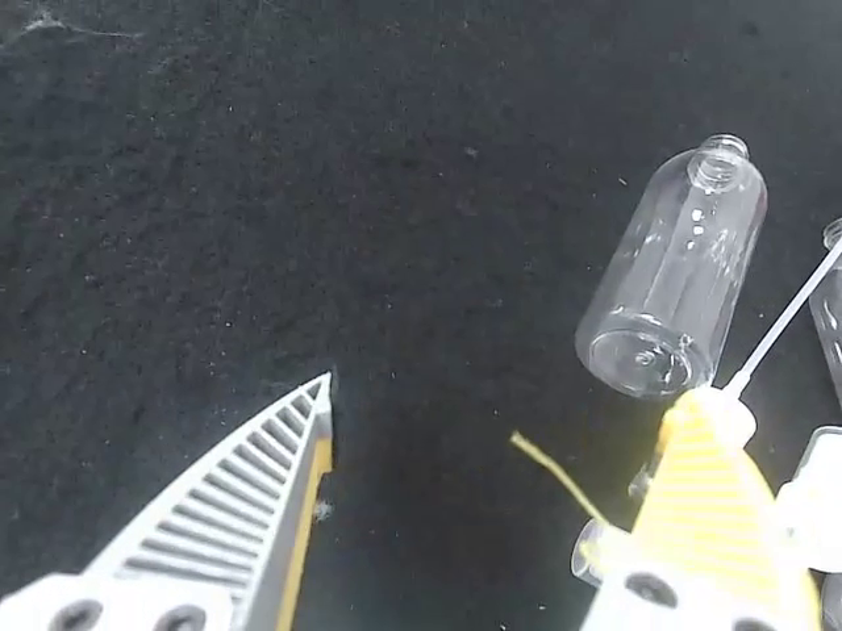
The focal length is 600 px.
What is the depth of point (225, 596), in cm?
7.5
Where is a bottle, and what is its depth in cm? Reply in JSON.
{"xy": [653, 327], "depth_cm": 17.3}
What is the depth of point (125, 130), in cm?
22.0
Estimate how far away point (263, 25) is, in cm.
26.1
